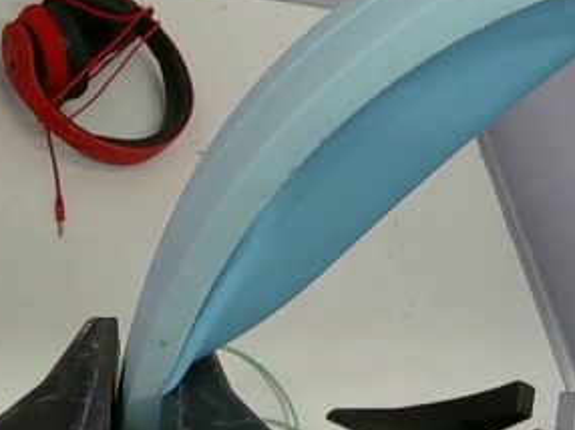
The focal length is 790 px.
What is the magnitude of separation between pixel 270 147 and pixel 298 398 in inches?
25.53

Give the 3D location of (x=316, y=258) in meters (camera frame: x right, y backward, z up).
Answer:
(0.004, -0.116, -0.006)

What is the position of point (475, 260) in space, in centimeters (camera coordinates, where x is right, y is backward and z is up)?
(20.8, -92.2, -5.2)

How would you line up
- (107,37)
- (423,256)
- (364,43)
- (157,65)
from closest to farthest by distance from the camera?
(364,43), (107,37), (157,65), (423,256)

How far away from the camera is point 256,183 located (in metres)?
0.101

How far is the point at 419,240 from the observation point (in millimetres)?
892

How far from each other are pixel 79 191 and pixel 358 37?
63.3 cm

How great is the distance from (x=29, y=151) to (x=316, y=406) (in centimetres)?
35.3

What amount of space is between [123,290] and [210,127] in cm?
21.4

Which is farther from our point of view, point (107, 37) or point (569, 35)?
point (107, 37)

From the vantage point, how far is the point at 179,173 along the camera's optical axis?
30.35 inches

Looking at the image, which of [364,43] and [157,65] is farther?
[157,65]

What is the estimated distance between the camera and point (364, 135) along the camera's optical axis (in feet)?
0.362

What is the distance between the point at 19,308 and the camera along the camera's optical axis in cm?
62.9

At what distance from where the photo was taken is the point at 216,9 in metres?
0.897

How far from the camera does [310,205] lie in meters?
0.111

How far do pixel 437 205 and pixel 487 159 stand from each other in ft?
0.474

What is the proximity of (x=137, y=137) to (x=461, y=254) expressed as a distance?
0.389m

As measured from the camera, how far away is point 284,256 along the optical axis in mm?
113

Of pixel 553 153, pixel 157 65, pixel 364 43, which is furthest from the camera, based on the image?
pixel 553 153

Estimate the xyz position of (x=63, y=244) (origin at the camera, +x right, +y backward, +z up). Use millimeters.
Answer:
(-197, -675, -25)

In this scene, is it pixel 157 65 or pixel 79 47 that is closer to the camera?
pixel 79 47

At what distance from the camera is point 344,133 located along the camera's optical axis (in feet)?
0.355
